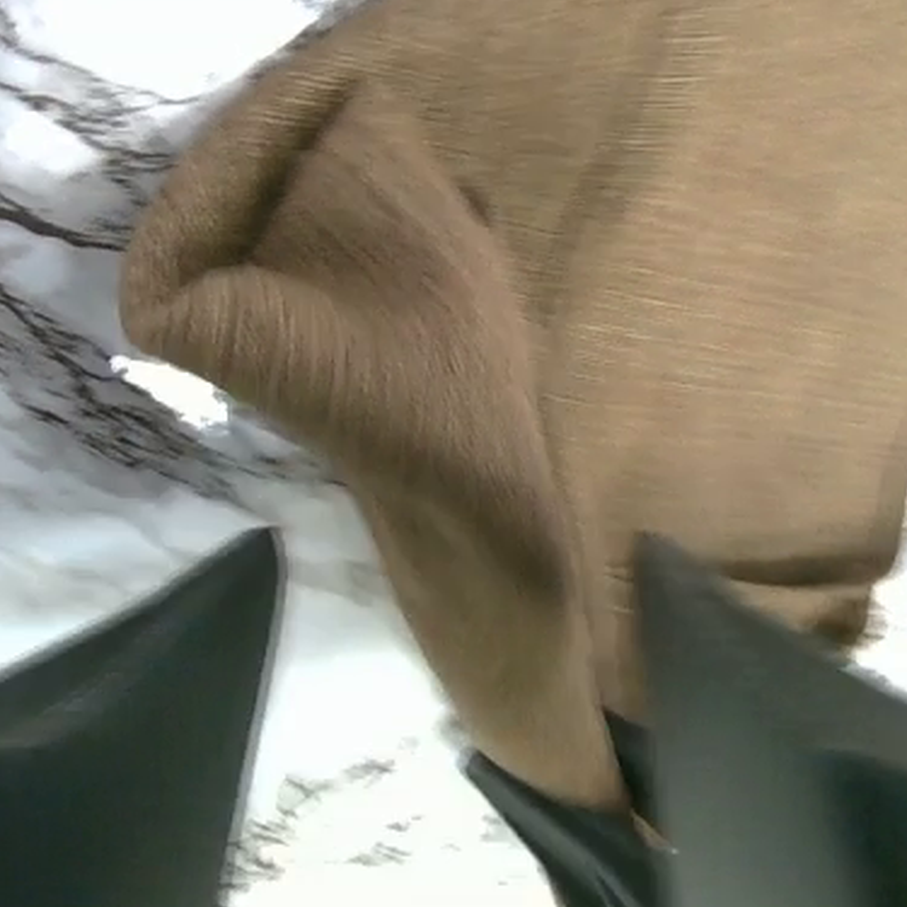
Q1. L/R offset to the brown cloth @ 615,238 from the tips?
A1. 3.0cm to the right

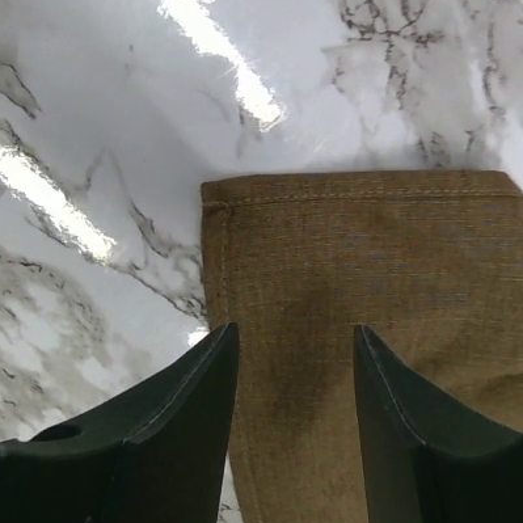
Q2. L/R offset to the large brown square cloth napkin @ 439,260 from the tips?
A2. 5.2cm to the right

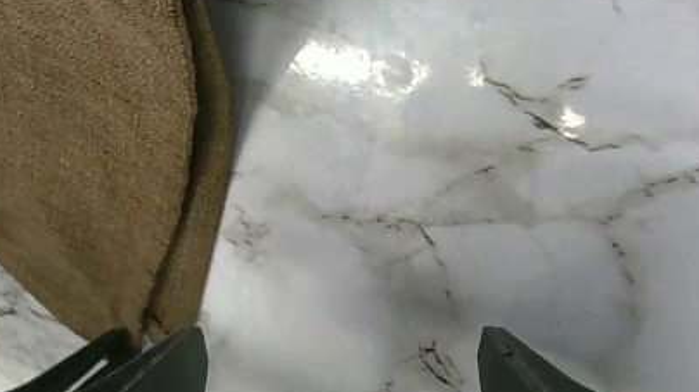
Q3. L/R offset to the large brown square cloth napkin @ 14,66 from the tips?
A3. 8.5cm to the left

